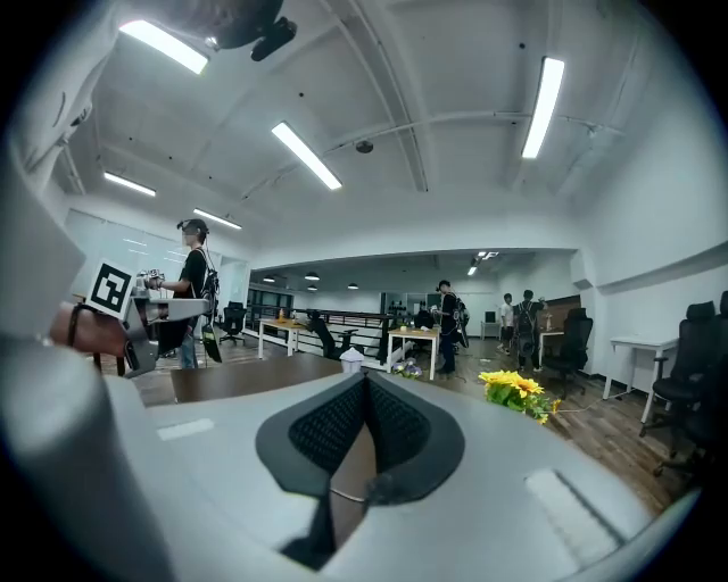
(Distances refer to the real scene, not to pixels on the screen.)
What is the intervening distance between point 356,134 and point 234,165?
2.410m

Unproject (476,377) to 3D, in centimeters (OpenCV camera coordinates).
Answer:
(174.9, 144.2, 228.7)

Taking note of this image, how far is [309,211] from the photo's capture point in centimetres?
398.0

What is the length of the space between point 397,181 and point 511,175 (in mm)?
1956

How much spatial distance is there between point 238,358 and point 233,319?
3.930 ft

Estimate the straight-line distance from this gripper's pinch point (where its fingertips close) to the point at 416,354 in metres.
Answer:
4.153

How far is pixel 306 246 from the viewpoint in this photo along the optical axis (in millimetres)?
3937

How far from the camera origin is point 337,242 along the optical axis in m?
3.552

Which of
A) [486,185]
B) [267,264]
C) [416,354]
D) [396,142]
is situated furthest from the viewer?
[267,264]

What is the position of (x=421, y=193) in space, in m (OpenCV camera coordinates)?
(1.001, -1.736, 2.832)

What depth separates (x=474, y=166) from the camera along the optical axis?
2.094 meters

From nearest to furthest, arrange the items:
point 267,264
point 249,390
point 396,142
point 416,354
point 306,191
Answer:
1. point 249,390
2. point 396,142
3. point 306,191
4. point 416,354
5. point 267,264

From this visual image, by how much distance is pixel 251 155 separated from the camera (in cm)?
219.3

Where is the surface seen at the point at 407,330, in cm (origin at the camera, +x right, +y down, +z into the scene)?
(72.5, 74.6, 293.9)

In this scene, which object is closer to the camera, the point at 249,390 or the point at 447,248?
the point at 249,390

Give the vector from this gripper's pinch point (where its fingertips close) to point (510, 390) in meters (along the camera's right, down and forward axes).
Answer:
(0.343, 0.188, 0.189)

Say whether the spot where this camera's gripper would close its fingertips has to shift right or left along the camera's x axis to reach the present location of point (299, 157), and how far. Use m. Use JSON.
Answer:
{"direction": "left", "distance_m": 0.797}

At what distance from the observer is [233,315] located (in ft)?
10.705

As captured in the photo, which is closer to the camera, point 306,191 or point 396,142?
point 396,142

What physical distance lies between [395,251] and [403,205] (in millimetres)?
920

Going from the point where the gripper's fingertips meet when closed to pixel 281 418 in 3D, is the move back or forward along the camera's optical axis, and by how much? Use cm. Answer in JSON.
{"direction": "back", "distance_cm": 4.9}

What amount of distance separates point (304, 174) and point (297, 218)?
62.82 inches

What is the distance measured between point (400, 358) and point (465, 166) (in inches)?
146.35

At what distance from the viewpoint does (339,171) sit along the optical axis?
265.1cm

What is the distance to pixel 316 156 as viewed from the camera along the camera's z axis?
1.693 m

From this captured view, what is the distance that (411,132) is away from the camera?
170.1 cm
